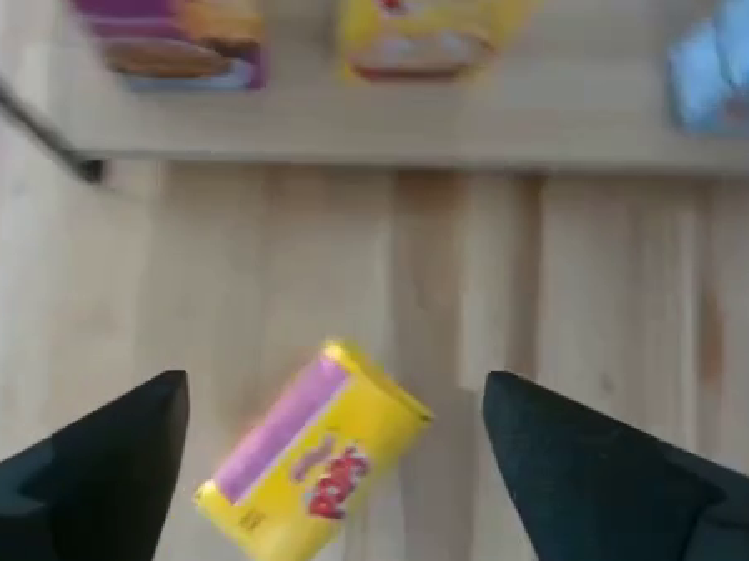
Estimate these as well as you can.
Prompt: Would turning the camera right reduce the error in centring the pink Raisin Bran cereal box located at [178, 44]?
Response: no

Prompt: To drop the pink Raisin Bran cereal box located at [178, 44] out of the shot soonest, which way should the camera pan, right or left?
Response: right

